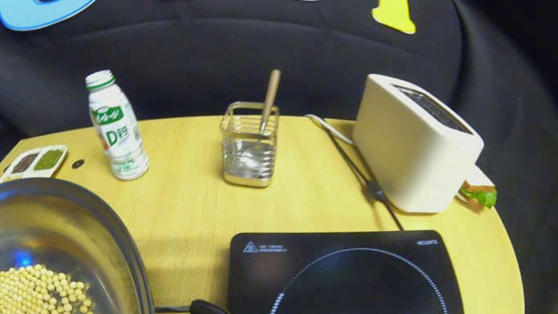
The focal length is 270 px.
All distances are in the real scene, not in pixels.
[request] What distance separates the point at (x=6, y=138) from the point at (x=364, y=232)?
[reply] 93.7 cm
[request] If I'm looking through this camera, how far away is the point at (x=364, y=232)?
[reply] 28.9 cm
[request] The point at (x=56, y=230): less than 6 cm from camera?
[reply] no
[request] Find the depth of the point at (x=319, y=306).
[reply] 20.8 cm
